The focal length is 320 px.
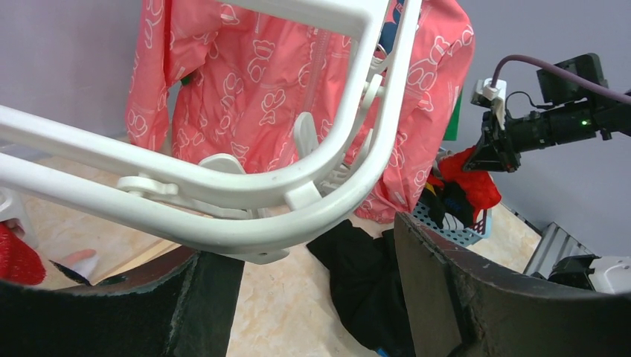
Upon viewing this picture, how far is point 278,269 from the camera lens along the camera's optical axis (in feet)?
1.73

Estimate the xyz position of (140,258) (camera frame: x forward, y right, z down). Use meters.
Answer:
(0.465, -0.263, 0.116)

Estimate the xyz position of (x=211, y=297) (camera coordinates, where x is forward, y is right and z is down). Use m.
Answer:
(0.099, -0.034, 0.037)

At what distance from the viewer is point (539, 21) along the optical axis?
661mm

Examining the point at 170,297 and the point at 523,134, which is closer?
the point at 170,297

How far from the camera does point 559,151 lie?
29.78 inches

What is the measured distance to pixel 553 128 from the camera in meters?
0.47

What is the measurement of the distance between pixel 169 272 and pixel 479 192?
628mm

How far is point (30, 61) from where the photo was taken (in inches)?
18.62

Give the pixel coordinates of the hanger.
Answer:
(149, 216)

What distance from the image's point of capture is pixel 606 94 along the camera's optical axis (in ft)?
1.39

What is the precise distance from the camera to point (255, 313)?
47.2 centimetres

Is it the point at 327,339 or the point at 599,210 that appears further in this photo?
the point at 599,210

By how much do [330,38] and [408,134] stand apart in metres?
0.18

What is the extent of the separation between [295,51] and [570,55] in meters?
0.61

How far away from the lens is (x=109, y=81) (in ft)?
1.87

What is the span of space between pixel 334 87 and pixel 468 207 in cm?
35.4

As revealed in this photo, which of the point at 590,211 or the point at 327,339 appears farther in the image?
the point at 590,211
